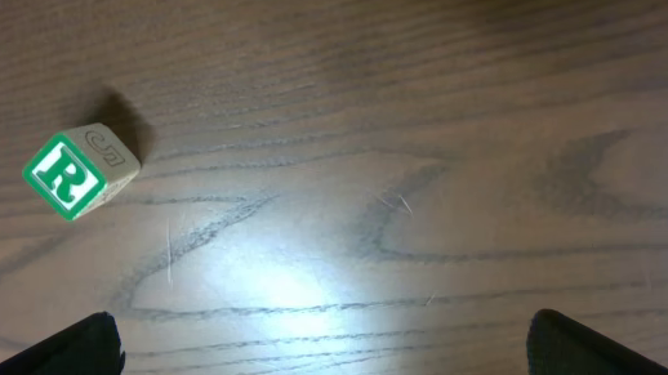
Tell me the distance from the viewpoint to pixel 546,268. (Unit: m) 0.205 m.
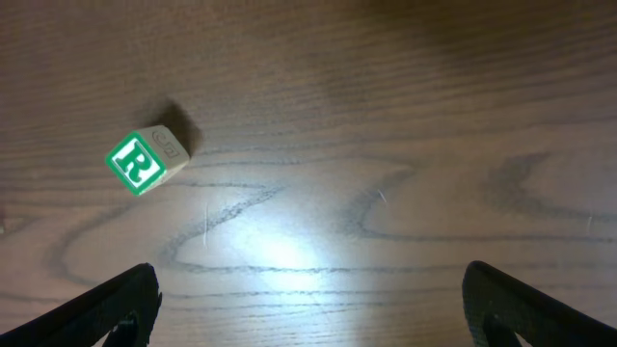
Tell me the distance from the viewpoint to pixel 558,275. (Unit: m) 0.201 m.
